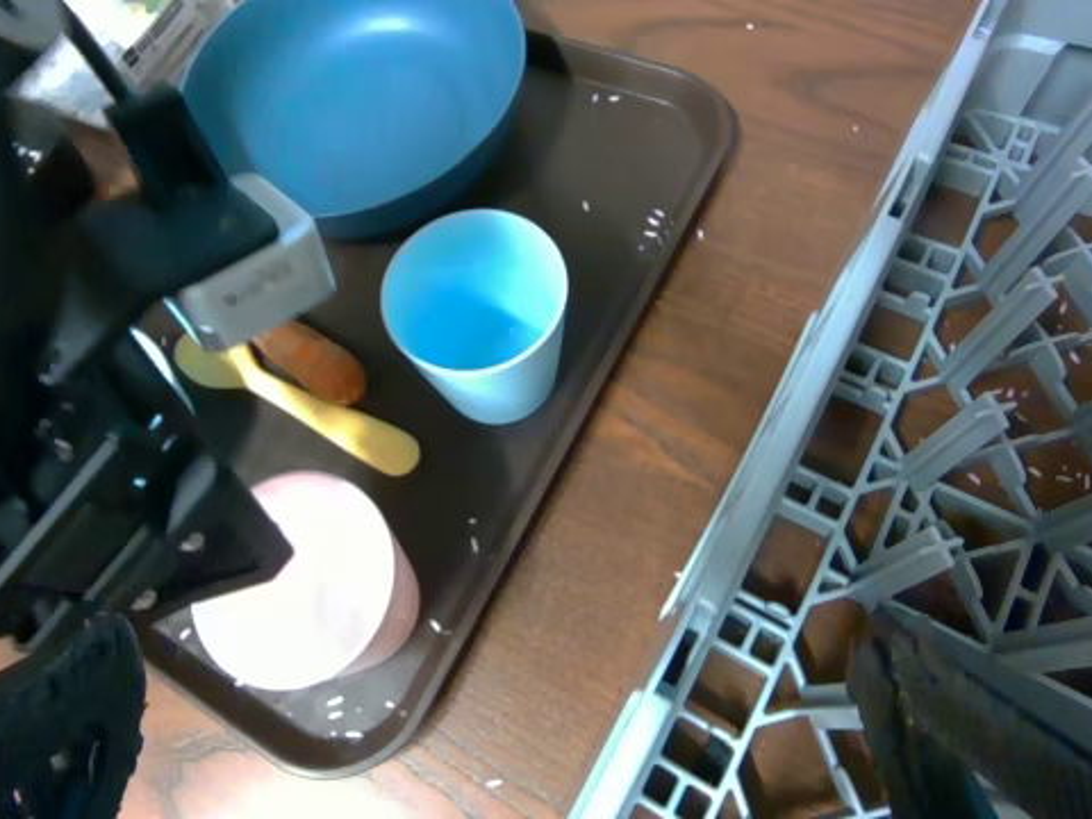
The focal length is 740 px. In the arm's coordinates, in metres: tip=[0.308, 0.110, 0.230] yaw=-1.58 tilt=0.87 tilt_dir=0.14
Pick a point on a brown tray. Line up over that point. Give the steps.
Brown tray: pixel (624, 151)
Spot straight below the gripper: (579, 726)
Offset right in the picture ≈ 0.038 m
Offset up in the picture ≈ 0.296 m
Picture right, in the arm's axes = (cos(yaw), sin(yaw)) = (cos(-1.58), sin(-1.58)) = (-0.009, -1.000)
Picture up, in the arm's axes = (-sin(yaw), cos(yaw)) = (1.000, -0.009)
Move = offset right · picture right + offset up · picture up = 0.038 · (-0.009, -1.000) + 0.296 · (1.000, -0.009) = (0.296, -0.041) m
New position = tip + move = (0.308, 0.110) + (0.296, -0.041) = (0.604, 0.069) m
Length of the move = √(0.296² + (-0.041)²) = 0.299 m
Already lined up (within 0.02 m)? 0.299 ≥ 0.02, so no
